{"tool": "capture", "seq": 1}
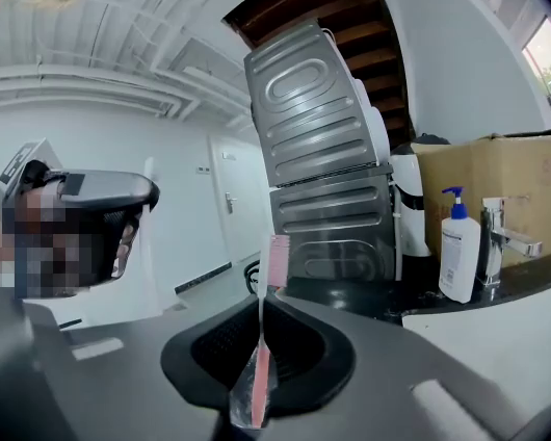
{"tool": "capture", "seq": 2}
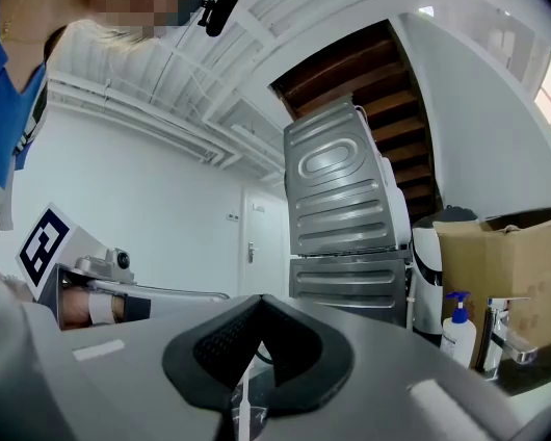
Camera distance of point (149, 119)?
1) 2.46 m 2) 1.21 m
2
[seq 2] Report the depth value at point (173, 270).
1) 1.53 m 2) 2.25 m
1
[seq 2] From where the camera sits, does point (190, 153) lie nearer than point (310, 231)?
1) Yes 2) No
2
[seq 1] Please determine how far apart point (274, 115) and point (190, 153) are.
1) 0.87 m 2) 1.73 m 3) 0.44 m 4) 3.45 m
2
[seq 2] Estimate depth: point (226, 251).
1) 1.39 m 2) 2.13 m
2
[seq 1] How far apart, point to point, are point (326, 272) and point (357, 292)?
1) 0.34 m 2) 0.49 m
1
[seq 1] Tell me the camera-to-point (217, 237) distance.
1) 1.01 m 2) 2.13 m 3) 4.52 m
2
